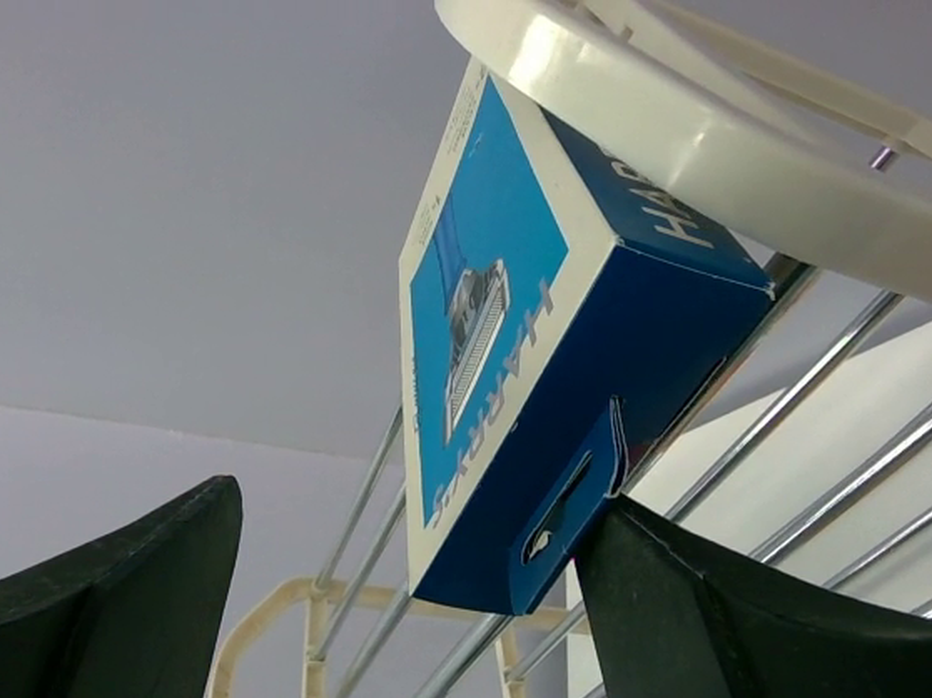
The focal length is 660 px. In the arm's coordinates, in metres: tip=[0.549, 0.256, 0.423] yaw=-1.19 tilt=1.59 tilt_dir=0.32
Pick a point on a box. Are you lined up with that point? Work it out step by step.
Box: at (570, 301)
Going straight down, the gripper lands at: (456, 493)
Gap right in the image ≈ 0.055 m
Gap up in the image ≈ 0.006 m
Image right, in the arm's axes = (cos(yaw), sin(yaw)) = (cos(-1.19), sin(-1.19)) = (0.372, -0.928)
Image up, in the arm's axes = (-sin(yaw), cos(yaw)) = (0.928, 0.372)
Move = gap right × image right + gap up × image up = 0.055 × (0.372, -0.928) + 0.006 × (0.928, 0.372) = (0.026, -0.049) m
New position = tip + move = (0.549, 0.256) + (0.026, -0.049) = (0.575, 0.207) m
Distance to move = √(0.026² + (-0.049)²) = 0.055 m
Lined up (within 0.02 m)? 0.055 ≥ 0.02, so no
